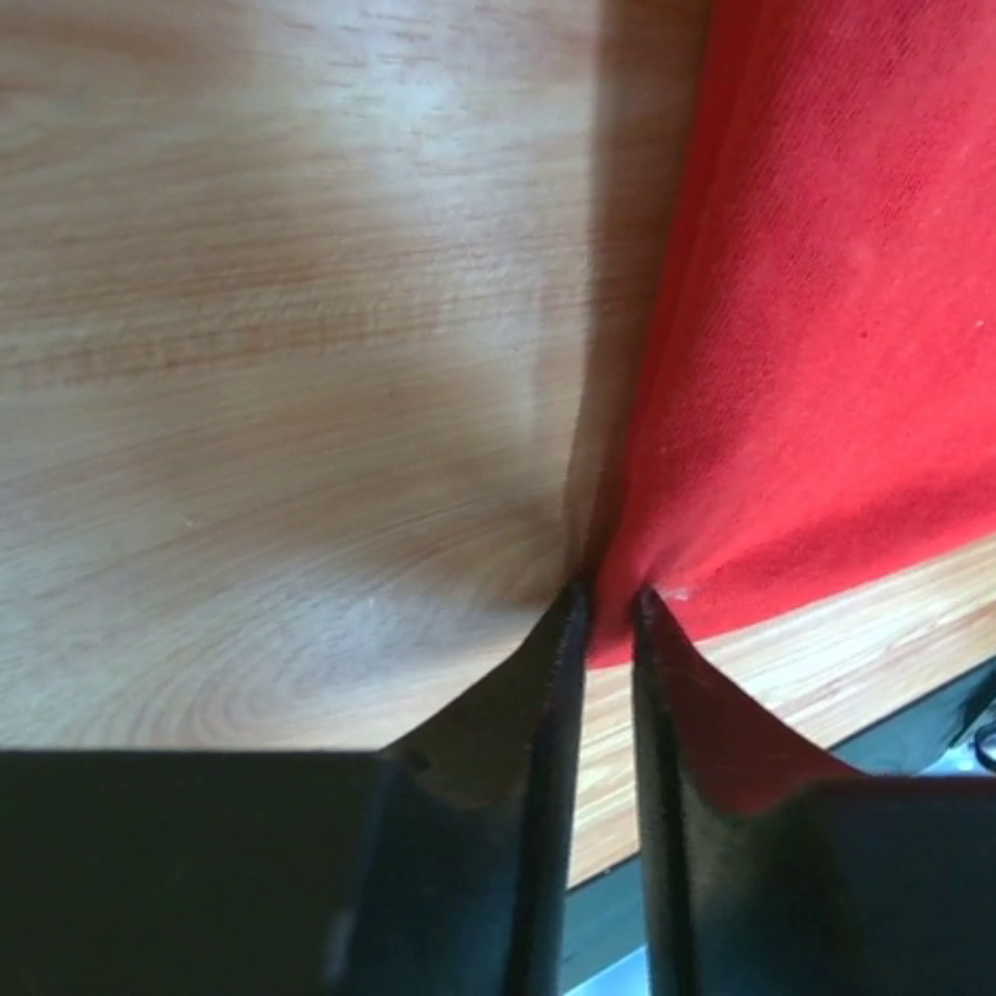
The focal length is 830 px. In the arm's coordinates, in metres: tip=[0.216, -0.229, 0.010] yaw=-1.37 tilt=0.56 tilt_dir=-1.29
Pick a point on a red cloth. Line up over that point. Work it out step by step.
Red cloth: at (969, 269)
Going straight down, the gripper lands at: (597, 599)
Gap right in the picture ≈ 0.072 m
Gap up in the picture ≈ 0.048 m
Picture right, in the arm's axes = (cos(yaw), sin(yaw)) = (cos(-1.37), sin(-1.37)) = (0.199, -0.980)
Picture up, in the arm's axes = (-sin(yaw), cos(yaw)) = (0.980, 0.199)
Move = gap right × picture right + gap up × picture up = 0.072 × (0.199, -0.980) + 0.048 × (0.980, 0.199) = (0.061, -0.061) m
New position = tip + move = (0.216, -0.229) + (0.061, -0.061) = (0.277, -0.290) m
Distance to move = √(0.061² + (-0.061)²) = 0.086 m
Lined up before moving (within 0.02 m)? 0.086 ≥ 0.02, so no
